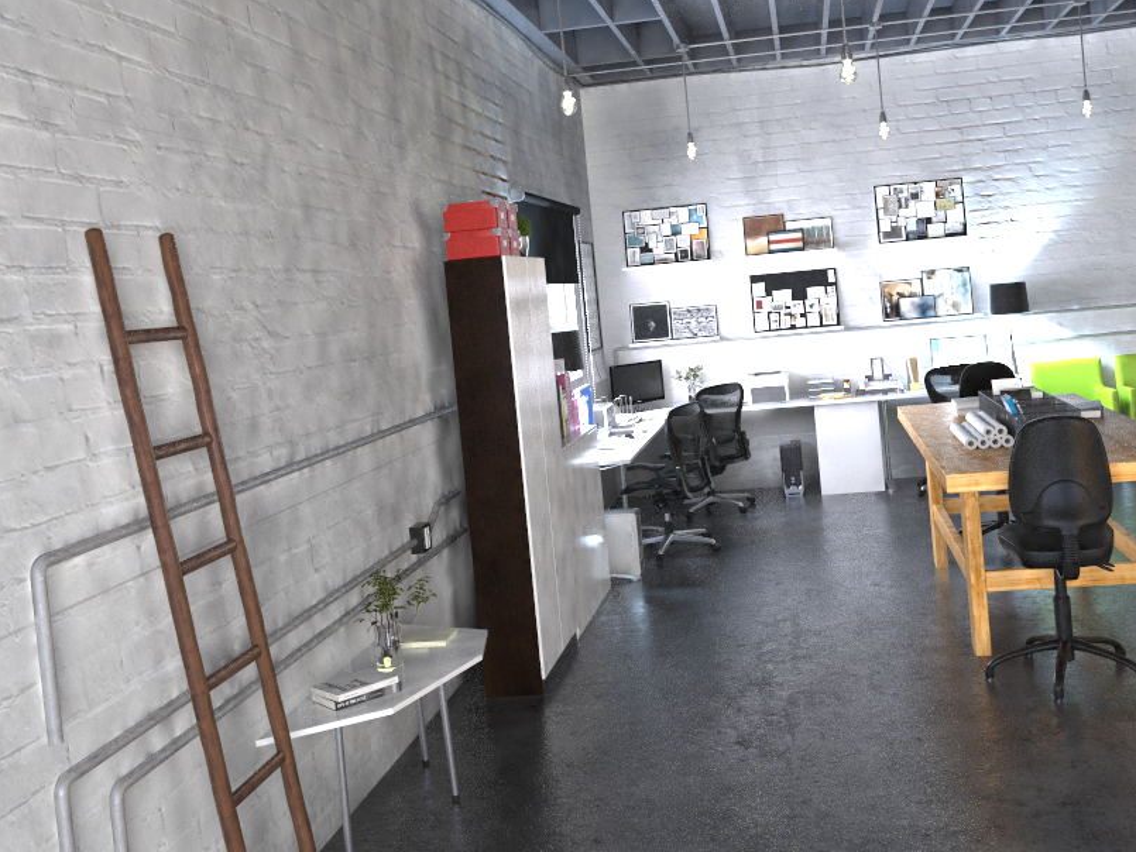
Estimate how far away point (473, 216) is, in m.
5.798
